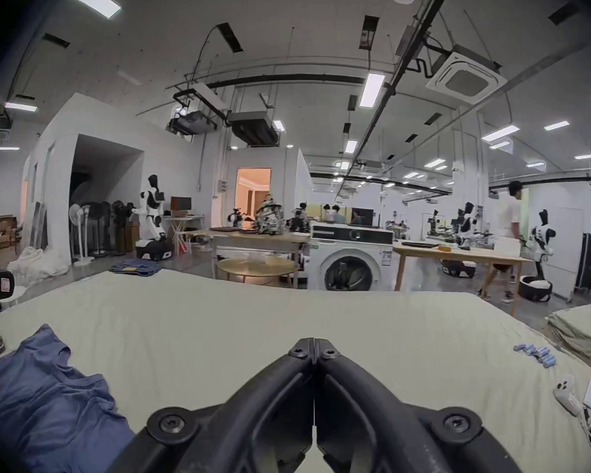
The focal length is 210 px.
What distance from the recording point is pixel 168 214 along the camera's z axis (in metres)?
4.833

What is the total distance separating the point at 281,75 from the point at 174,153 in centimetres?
352.4

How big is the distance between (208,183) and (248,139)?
69.76 inches

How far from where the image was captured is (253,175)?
6.567m

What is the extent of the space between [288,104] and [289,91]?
834 mm

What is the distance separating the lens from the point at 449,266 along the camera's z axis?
3.310 m

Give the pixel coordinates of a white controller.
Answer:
(565, 392)

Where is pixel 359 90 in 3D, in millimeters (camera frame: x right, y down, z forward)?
(1928, -4753, 5355)

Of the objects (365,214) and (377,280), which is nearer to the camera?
(377,280)

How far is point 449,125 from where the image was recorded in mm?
4538

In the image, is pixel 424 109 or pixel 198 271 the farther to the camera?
pixel 424 109

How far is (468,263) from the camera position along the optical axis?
312.4cm

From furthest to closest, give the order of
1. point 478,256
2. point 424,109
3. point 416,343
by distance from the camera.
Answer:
point 424,109 → point 478,256 → point 416,343

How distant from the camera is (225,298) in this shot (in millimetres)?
743

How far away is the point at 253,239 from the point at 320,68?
500.4 cm

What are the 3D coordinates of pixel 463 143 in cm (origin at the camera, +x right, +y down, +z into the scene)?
(517.3, -307.7, 460.0)

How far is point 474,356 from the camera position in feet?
1.130

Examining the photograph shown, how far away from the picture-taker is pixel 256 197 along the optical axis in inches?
262.56
